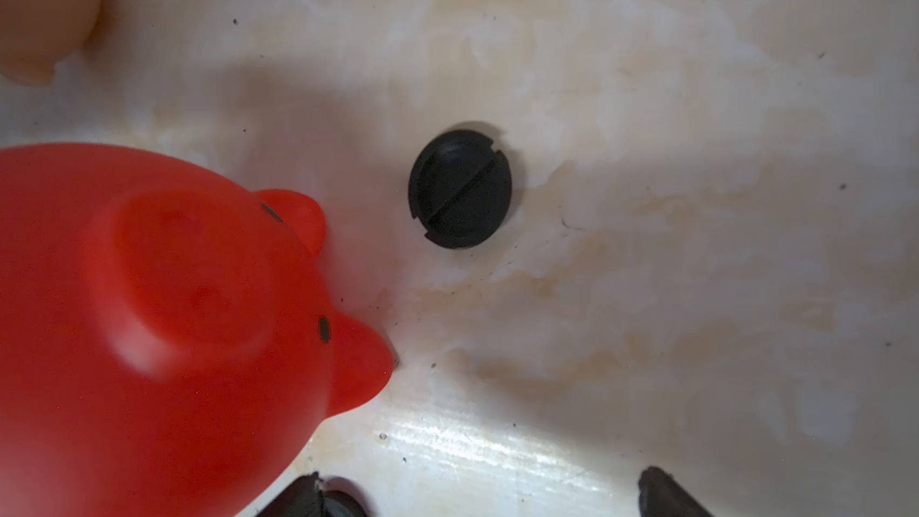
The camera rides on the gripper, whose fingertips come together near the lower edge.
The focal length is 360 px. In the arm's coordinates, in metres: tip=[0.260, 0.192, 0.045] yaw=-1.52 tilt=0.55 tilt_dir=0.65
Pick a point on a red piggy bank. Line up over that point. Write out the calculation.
Red piggy bank: at (170, 349)
Going straight down, the gripper lands at: (515, 436)
Gap right in the picture ≈ -0.050 m
Gap up in the picture ≈ 0.040 m
Picture right, in the arm's axes = (cos(yaw), sin(yaw)) = (cos(-1.52), sin(-1.52)) = (0.051, -0.999)
Picture up, in the arm's axes = (-sin(yaw), cos(yaw)) = (0.999, 0.051)
Move = gap right · picture right + gap up · picture up = -0.050 · (0.051, -0.999) + 0.040 · (0.999, 0.051) = (0.037, 0.052) m
Target = tip + move = (0.260, 0.192) + (0.037, 0.052) = (0.297, 0.244) m
Distance to move = √(0.037² + 0.052²) = 0.064 m
Lined up before moving (within 0.02 m)? 0.064 ≥ 0.02, so no
